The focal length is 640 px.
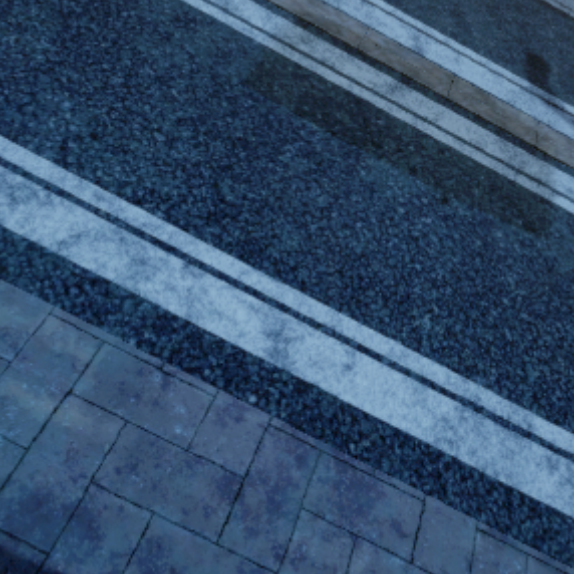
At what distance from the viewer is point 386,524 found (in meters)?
4.51

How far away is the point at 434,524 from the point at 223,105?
413 cm

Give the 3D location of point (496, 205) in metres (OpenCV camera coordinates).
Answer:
(2.28, -0.90, 6.71)

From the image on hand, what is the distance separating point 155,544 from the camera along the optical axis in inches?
159

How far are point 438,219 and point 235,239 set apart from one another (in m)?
2.16

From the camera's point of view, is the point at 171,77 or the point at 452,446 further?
the point at 171,77

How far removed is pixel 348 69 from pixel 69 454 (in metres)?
5.07

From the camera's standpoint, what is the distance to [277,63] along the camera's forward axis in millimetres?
6836

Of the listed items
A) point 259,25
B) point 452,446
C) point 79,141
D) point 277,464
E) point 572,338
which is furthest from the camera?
point 259,25

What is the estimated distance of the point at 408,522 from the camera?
457 cm

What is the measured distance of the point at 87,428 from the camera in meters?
4.26

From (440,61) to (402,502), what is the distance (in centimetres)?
570

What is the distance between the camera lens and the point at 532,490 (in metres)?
5.00

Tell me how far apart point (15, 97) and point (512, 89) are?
603 cm

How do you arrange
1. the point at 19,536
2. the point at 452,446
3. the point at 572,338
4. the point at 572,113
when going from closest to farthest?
the point at 19,536
the point at 452,446
the point at 572,338
the point at 572,113

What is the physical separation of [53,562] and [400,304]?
10.3 ft

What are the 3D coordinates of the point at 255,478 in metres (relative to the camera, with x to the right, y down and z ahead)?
(-0.18, 1.22, 4.41)

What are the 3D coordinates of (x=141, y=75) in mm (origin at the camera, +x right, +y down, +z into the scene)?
(-1367, -2047, 6072)

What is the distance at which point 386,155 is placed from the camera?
658 centimetres

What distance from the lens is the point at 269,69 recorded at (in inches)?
265

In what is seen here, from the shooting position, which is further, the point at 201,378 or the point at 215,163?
the point at 215,163

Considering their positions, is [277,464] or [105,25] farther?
[105,25]

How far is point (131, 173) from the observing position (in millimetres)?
5420
